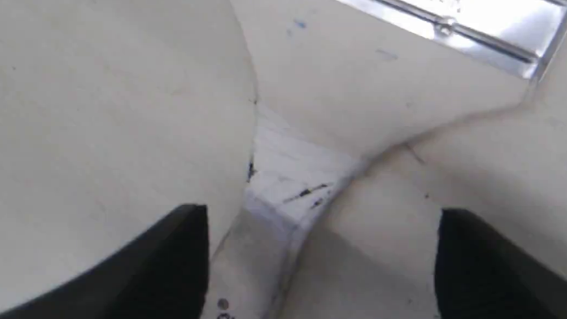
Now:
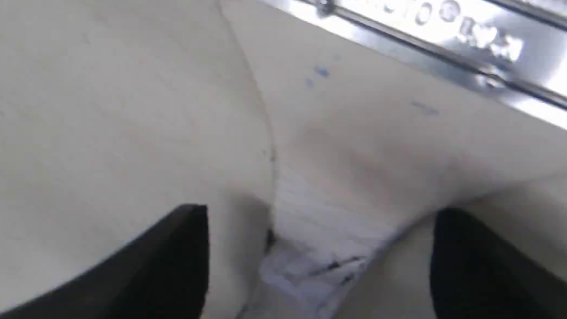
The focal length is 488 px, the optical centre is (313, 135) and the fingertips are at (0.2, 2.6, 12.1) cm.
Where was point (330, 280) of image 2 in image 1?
[302, 205]
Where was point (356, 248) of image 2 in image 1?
[324, 177]
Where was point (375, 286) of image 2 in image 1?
[340, 210]
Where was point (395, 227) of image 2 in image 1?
[358, 158]
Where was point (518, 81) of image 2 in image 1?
[466, 28]
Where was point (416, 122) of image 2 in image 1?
[379, 67]
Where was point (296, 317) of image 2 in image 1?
[271, 239]
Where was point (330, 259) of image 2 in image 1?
[302, 187]
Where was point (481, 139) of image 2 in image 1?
[433, 80]
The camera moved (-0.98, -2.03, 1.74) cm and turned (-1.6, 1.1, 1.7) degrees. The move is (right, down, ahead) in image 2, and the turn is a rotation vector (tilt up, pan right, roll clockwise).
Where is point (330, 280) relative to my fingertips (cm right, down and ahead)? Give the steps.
In image 1: (302, 205)
Lens distortion: small
Corrected for the turn = (302, 205) rotated by (1.6, -1.1, -1.7) degrees = (295, 192)
Disparity in y = 192 − 280 = -88 px
Pixels from centre = 192 − 135 = 57 px
Depth = (focal length × move down − pixels from centre × move ahead) / disparity = (488 × (-2.03) − 57 × 1.74) / (-88) = (-990.64 − 99.18) / (-88) = -1089.82 / (-88) = 12.4 cm
Right of the camera = (x − centre x) × depth / focal length = (330 − 313) × 12.4 / 488 = 0.4 cm
Down from the camera = (y − centre y) × depth / focal length = (280 − 135) × 12.4 / 488 = 3.7 cm
Offset = (right, down, depth) − fingertips = (0.4, 3.7, 12.4) − (0.2, 2.6, 12.1) = (0.2, 1.1, 0.3) cm
Between the fingers? maybe
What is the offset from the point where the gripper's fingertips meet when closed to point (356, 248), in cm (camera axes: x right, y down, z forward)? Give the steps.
In image 1: (324, 177)
Lens distortion: small
Corrected for the turn = (324, 177) rotated by (1.6, -1.1, -1.7) degrees = (316, 163)
Disparity in y = 163 − 248 = -85 px
Pixels from centre = 163 − 135 = 28 px
Depth = (focal length × move down − pixels from centre × move ahead) / disparity = (488 × (-2.03) − 28 × 1.74) / (-85) = (-990.64 − 48.72) / (-85) = -1039.36 / (-85) = 12.2 cm
Right of the camera = (x − centre x) × depth / focal length = (356 − 313) × 12.2 / 488 = 1.1 cm
Down from the camera = (y − centre y) × depth / focal length = (248 − 135) × 12.2 / 488 = 2.8 cm
Offset = (right, down, depth) − fingertips = (1.1, 2.8, 12.2) − (0.2, 2.6, 12.1) = (0.9, 0.2, 0.1) cm
Between the fingers? yes
